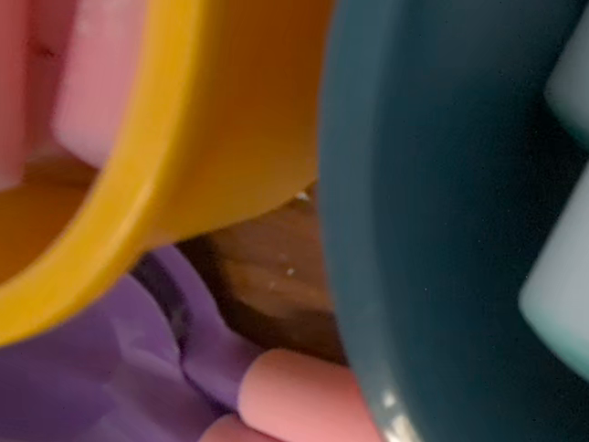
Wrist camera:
Input: depth from camera for point x=206, y=129
Use cm.
Output: Roughly 8 cm
Input: I need the actual distance from point x=65, y=434 to point x=141, y=191, not the on-screen one. Use cm.
Output: Roughly 13 cm
Input: what is the distance from camera to point x=279, y=216 minus the distance to point x=335, y=77
Use cm.
Output: Roughly 9 cm
Input: For point x=141, y=191 and point x=65, y=434, whose distance to the camera is larger?
Output: Point x=65, y=434
